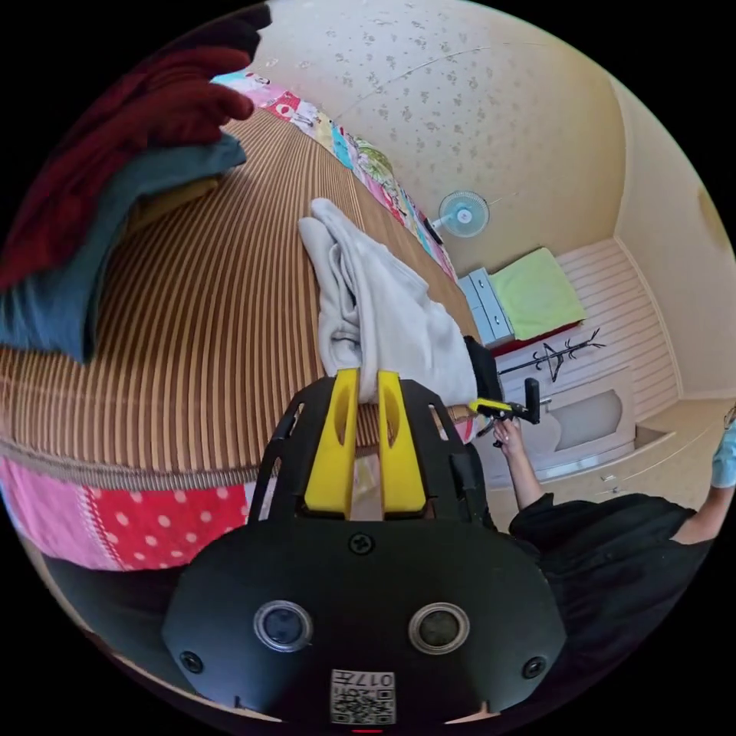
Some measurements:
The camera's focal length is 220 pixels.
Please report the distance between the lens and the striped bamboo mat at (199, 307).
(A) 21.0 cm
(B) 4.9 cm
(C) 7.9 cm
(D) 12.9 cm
(D) 12.9 cm
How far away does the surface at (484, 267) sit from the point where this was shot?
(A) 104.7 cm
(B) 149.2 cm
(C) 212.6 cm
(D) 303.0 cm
(C) 212.6 cm
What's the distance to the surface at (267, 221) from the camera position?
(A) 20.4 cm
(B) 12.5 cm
(A) 20.4 cm
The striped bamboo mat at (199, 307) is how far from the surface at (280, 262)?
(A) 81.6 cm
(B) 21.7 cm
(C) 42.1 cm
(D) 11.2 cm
(D) 11.2 cm
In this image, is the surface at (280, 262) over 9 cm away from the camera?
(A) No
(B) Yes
(B) Yes
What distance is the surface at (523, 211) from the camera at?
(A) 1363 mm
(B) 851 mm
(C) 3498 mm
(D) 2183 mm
(A) 1363 mm
